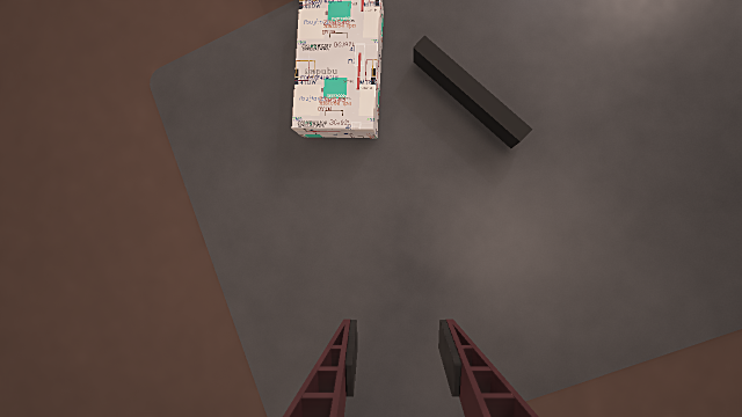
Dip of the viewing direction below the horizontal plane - 82°
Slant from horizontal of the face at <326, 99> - 0°
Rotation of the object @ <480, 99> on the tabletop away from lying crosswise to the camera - 44°
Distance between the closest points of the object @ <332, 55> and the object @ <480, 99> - 3 cm
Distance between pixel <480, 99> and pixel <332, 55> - 12 cm
